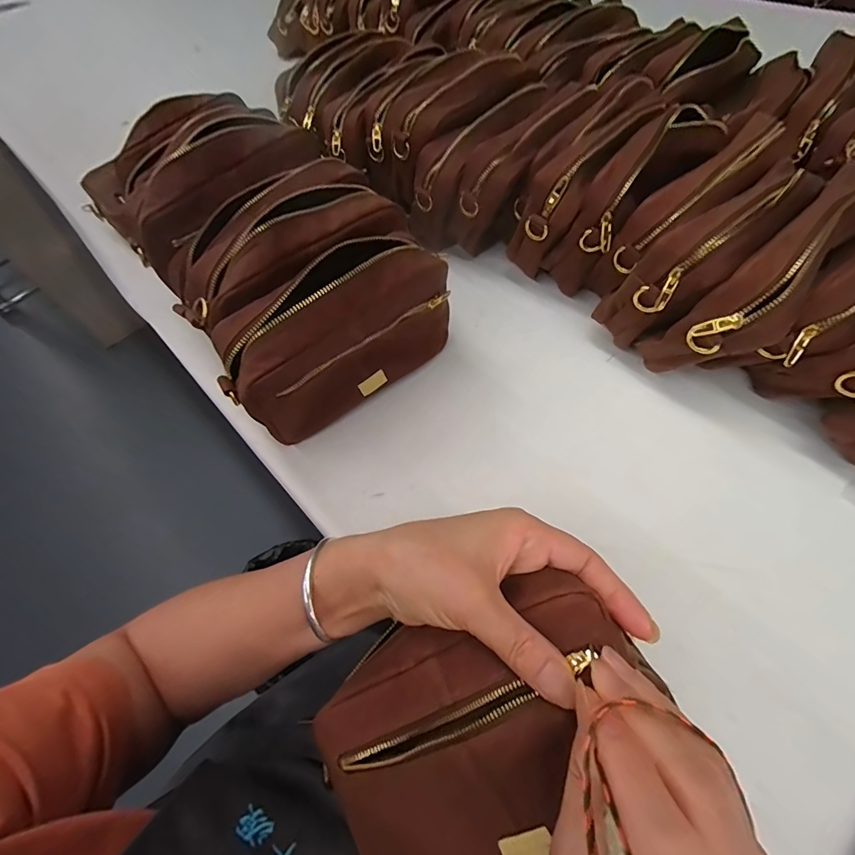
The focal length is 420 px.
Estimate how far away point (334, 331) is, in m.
0.317
